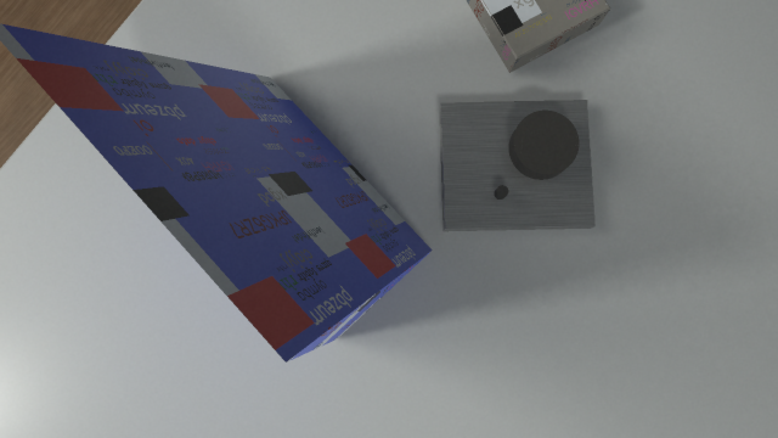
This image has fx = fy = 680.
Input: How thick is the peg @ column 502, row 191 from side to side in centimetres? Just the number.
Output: 0.6
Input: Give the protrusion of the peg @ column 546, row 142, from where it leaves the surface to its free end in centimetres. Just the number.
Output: 1.3
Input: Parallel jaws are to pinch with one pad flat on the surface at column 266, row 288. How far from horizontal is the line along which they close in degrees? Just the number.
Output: 21
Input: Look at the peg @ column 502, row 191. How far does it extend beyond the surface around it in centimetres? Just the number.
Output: 0.8
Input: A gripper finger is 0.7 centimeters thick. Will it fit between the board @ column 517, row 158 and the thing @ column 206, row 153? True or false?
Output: True.
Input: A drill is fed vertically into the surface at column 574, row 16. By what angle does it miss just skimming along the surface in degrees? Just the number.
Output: 90
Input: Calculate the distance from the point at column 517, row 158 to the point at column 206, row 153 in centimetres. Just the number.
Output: 15.8
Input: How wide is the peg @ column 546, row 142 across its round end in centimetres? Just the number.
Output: 3.1
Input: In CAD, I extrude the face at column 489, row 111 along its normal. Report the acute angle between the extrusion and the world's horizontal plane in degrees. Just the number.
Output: 90
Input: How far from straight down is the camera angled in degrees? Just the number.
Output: 8
